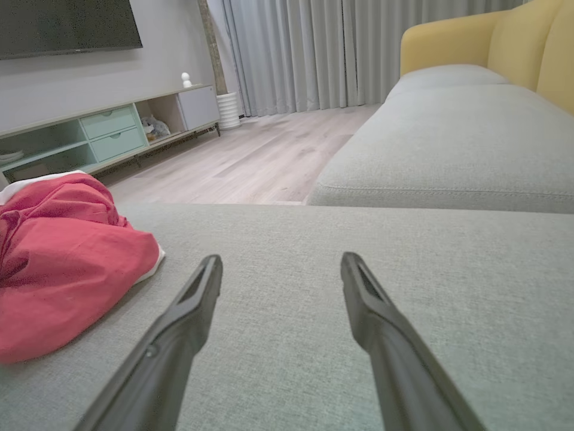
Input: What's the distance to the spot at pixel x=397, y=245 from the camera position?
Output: 27.5 cm
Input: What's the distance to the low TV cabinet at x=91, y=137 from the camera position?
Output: 186.8 cm
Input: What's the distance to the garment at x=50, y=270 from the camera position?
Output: 22.8 cm
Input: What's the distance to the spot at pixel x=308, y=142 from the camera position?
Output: 225.5 cm
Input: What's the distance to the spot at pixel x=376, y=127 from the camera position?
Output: 80.6 cm
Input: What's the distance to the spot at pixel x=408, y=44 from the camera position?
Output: 236.9 cm
